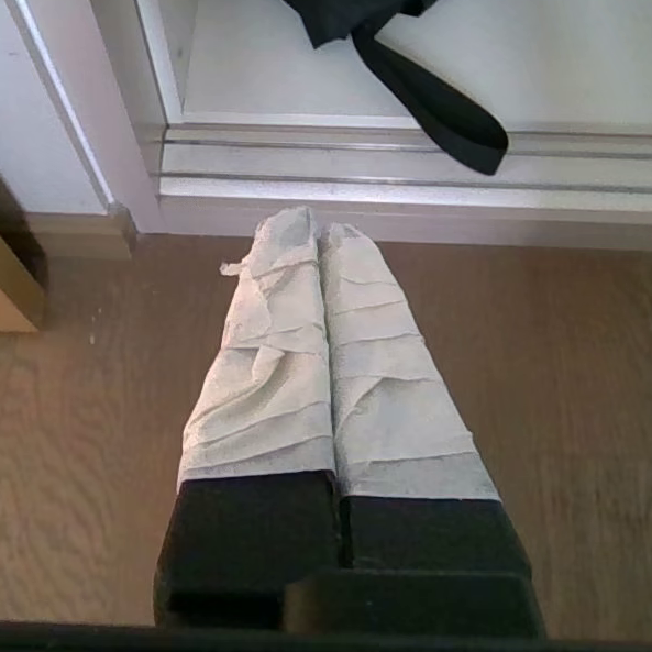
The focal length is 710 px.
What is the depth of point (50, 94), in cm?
57.5
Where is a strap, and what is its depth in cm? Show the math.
Position in the image: (459, 122)
Edge pixels: (358, 54), (503, 157)
Size in the image = √((503 − 358)² + (157 − 54)²) = 178 px
Physical size ≈ 18.9 cm
Depth = focal length × physical size / size in the image = 710 × 18.9 / 178 = 75.4 cm
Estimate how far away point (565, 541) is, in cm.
64.9
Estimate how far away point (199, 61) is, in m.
0.786
